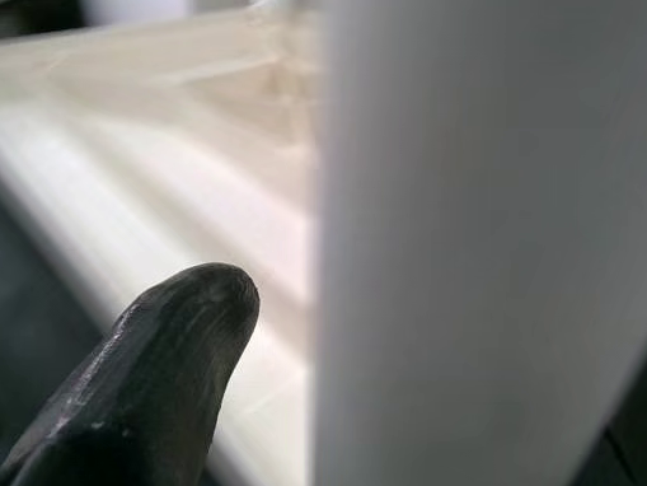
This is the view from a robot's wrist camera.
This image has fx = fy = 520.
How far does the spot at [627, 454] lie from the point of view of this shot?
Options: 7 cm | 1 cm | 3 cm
7 cm
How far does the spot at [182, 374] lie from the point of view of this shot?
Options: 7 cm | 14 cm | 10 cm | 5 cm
7 cm
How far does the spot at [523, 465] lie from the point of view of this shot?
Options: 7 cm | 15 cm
7 cm
